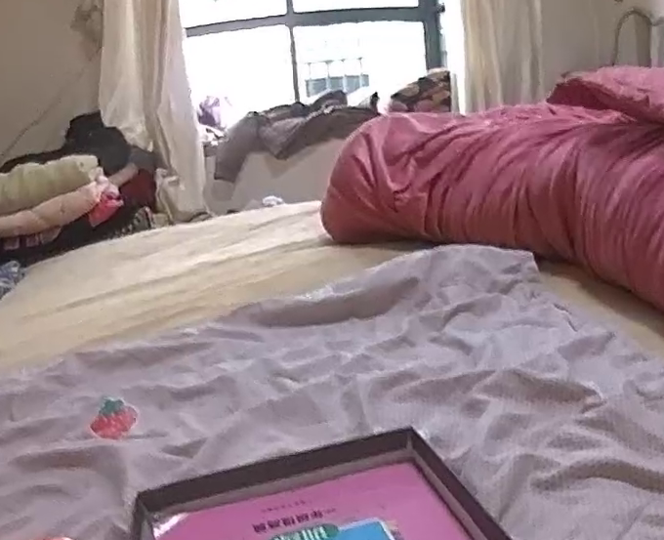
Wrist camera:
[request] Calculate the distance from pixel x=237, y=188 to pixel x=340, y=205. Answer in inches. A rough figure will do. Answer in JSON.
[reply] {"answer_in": 75}
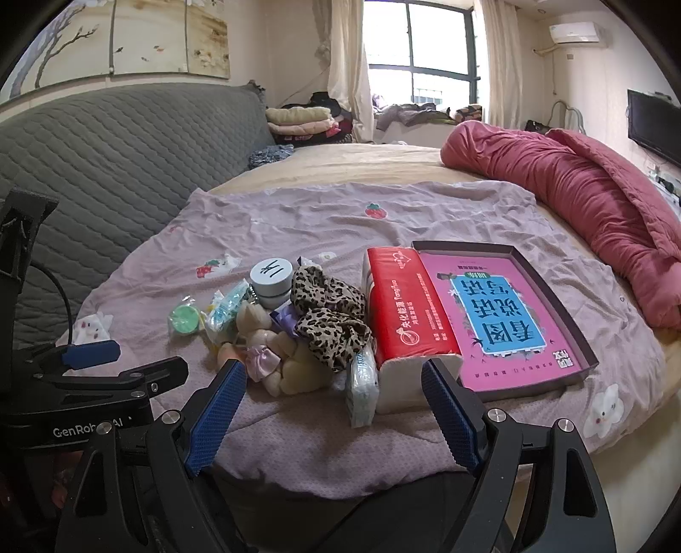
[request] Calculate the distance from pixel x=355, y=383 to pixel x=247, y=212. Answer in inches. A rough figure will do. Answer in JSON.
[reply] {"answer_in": 25}
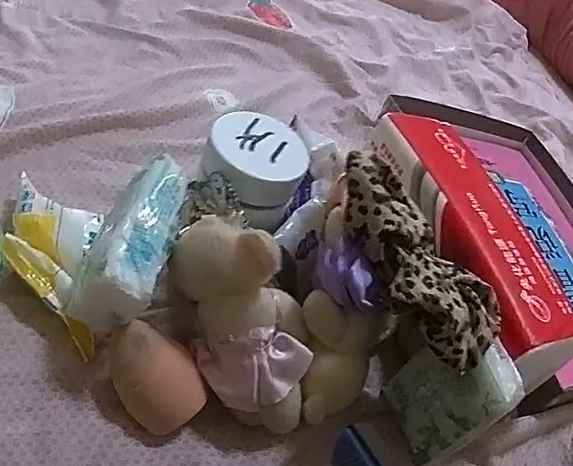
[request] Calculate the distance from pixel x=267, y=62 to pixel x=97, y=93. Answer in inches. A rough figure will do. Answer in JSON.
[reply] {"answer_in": 8}
